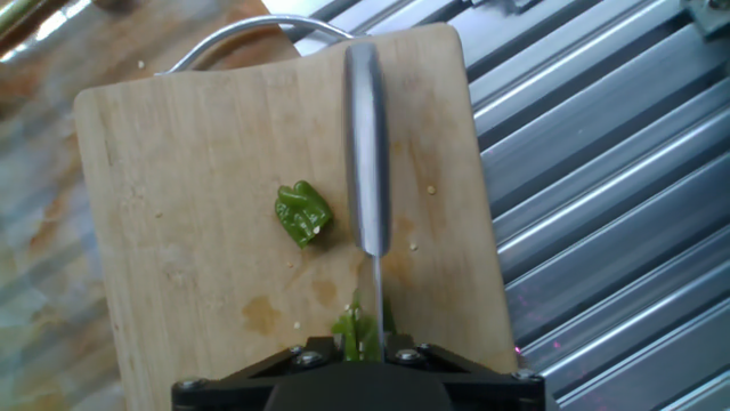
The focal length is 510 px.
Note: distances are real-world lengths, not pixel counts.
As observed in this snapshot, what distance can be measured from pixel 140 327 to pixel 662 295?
1.043 ft

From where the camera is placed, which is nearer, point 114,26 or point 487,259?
point 487,259

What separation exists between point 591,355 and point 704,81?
0.18 meters

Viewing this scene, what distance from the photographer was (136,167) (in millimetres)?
310

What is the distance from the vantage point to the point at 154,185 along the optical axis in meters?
0.31

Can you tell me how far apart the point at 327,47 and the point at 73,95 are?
6.54 inches

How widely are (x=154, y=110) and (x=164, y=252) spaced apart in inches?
3.37

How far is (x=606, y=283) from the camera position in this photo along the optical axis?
0.32 m

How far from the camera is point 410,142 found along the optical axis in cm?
30.2

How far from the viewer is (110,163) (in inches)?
12.25

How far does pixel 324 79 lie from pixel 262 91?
0.04 meters

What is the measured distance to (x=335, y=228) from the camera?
306mm

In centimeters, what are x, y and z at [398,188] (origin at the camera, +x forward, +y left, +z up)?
(30.3, -1.8, 0.7)

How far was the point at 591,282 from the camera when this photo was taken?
0.32 m

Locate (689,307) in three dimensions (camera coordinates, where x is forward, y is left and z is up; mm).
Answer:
(317, -196, -65)

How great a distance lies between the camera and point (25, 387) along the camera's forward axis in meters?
0.34

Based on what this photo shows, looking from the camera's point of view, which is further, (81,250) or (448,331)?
(81,250)

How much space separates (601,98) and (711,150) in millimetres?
73

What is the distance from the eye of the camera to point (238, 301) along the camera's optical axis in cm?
31.0

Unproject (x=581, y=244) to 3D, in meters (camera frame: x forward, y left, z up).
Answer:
(0.318, -0.131, -0.027)
